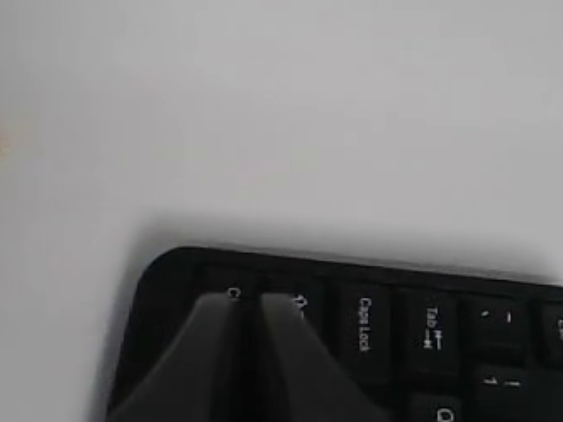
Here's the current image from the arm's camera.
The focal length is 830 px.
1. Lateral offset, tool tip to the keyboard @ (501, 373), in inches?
2.8 inches to the right.
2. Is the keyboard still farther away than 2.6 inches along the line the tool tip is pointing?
Yes.
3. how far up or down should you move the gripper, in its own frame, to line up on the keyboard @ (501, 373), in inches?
2.3 inches down.
